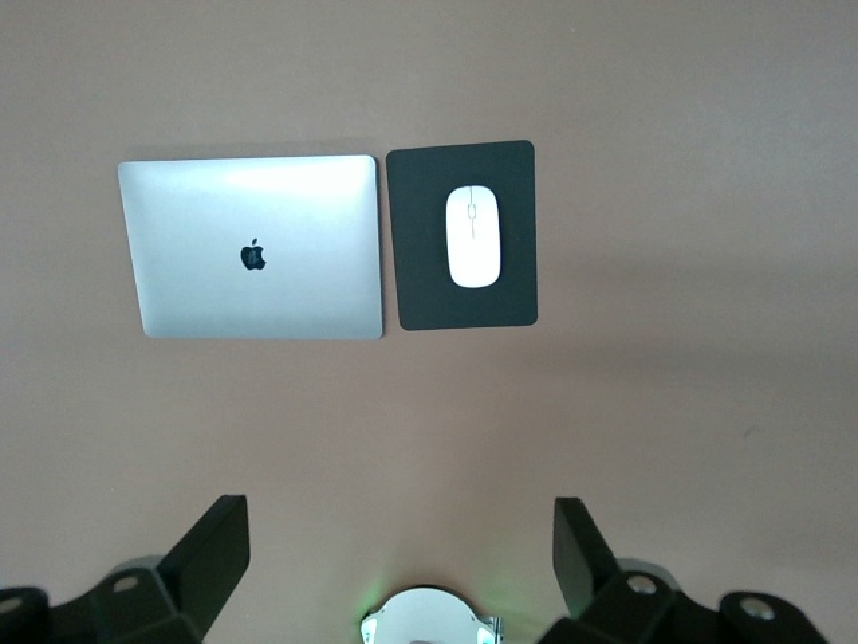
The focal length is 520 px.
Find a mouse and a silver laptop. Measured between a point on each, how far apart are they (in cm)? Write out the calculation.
Mouse: at (472, 204), depth ≈ 56.9 cm
Silver laptop: at (251, 247), depth ≈ 61.1 cm
Offset across the image ≈ 26.0 cm
Depth offset = 61.1 - 56.9 = 4.2 cm
Distance = √(offset across the image² + depth offset²) = √(26.0² + 4.2²) = 26.3 cm
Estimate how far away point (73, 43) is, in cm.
57.5
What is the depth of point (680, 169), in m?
0.56
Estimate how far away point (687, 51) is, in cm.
53.3
